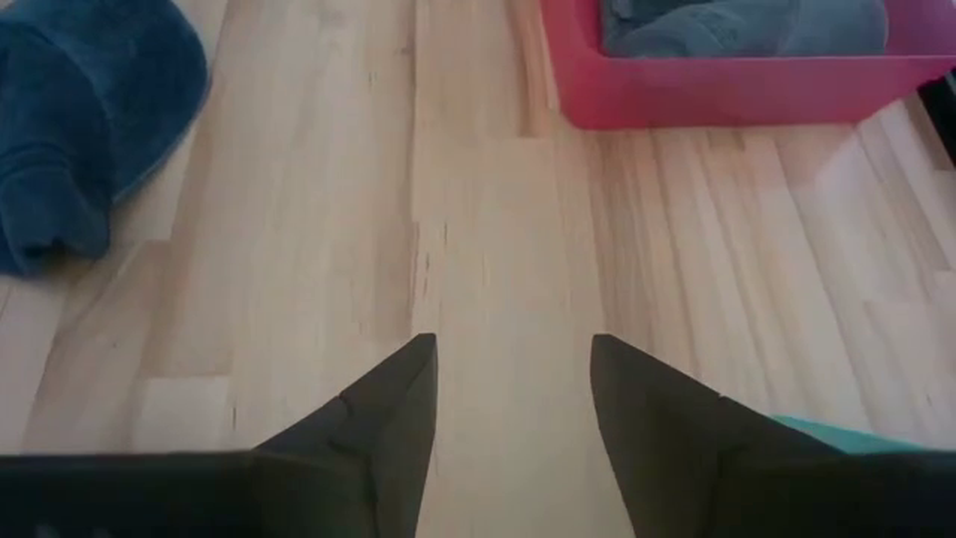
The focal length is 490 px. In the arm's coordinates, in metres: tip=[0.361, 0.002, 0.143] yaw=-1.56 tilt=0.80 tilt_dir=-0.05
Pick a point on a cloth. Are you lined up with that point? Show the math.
Cloth: pixel (722, 29)
Spot straight below the gripper: (477, 433)
Offset right in the image ≈ 0.131 m
Offset up in the image ≈ 0.208 m
Image right, in the arm's axes = (cos(yaw), sin(yaw)) = (cos(-1.56), sin(-1.56)) = (0.011, -1.000)
Image up, in the arm's axes = (-sin(yaw), cos(yaw)) = (1.000, 0.011)
Move = offset right × image right + offset up × image up = 0.131 × (0.011, -1.000) + 0.208 × (1.000, 0.011) = (0.209, -0.129) m
Goal = tip + move = (0.361, 0.002) + (0.209, -0.129) = (0.570, -0.127) m
Distance to move = √(0.209² + (-0.129)²) = 0.246 m
Lined up (within 0.02 m)? 0.246 ≥ 0.02, so no
